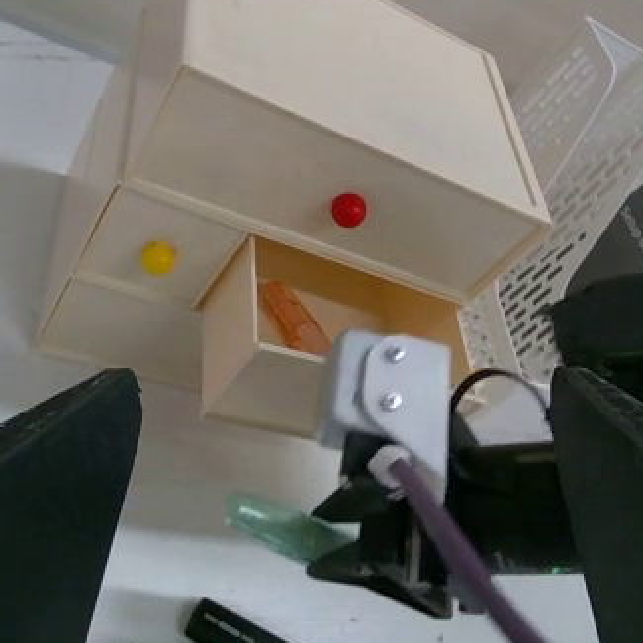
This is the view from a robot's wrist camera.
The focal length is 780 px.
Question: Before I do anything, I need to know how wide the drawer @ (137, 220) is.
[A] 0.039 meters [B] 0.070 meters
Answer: B

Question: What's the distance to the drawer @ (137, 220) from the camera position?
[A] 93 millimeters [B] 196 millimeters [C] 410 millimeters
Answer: C

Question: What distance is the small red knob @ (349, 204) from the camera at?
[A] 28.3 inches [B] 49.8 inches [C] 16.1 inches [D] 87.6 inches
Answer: C

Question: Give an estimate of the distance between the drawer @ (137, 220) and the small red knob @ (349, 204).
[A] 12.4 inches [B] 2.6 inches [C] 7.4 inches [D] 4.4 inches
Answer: D

